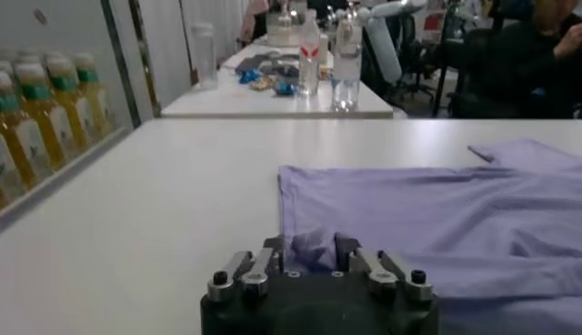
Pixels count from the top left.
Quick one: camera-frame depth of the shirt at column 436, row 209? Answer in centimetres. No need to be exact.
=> 38
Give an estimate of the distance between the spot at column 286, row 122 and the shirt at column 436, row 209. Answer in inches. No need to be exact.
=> 15
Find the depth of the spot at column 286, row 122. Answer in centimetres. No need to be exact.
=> 68
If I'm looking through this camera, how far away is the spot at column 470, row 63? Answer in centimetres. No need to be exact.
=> 153
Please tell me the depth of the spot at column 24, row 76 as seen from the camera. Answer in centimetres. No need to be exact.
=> 55
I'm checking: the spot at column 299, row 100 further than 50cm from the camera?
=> yes
